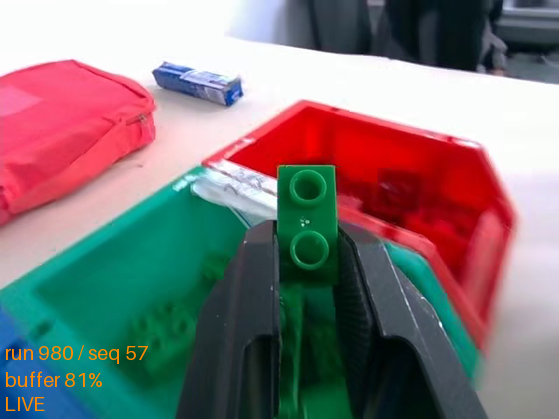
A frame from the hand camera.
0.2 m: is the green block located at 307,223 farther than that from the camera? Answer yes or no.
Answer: no
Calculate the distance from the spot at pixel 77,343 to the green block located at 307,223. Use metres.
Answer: approx. 0.101 m
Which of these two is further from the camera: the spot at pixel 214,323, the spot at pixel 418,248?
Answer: the spot at pixel 418,248
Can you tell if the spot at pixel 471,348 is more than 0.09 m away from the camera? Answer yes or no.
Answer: yes
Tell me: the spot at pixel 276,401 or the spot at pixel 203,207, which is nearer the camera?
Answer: the spot at pixel 276,401
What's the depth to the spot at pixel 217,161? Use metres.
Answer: approx. 0.215 m
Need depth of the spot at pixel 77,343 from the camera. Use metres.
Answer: approx. 0.126 m
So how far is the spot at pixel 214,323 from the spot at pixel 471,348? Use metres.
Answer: approx. 0.140 m
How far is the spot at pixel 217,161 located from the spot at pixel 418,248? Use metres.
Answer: approx. 0.128 m
